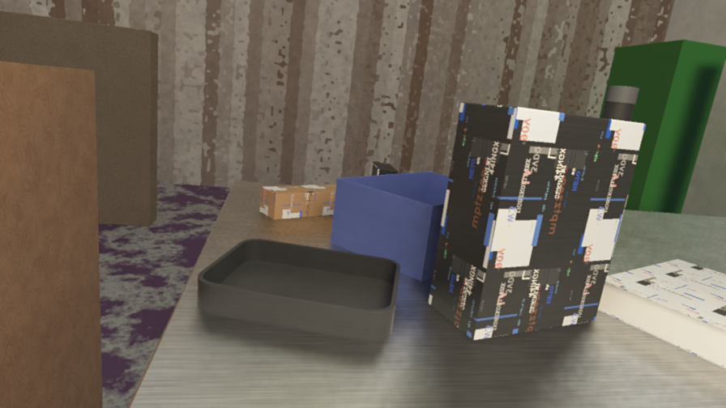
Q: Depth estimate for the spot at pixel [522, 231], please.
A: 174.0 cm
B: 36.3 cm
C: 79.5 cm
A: B: 36.3 cm
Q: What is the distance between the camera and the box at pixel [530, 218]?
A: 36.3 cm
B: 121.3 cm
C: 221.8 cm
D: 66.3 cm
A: A: 36.3 cm
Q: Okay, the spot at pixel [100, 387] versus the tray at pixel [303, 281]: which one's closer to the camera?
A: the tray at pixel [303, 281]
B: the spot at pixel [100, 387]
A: A: the tray at pixel [303, 281]
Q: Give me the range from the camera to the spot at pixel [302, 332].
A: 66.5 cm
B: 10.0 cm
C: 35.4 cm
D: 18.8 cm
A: C: 35.4 cm
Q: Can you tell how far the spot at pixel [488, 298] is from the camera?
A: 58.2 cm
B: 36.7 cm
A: B: 36.7 cm
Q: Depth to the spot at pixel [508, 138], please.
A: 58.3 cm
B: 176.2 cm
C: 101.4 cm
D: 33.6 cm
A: D: 33.6 cm
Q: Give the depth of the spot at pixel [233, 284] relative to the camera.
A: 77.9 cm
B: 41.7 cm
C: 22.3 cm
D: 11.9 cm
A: B: 41.7 cm
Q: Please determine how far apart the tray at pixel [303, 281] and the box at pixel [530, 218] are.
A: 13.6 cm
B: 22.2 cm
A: B: 22.2 cm
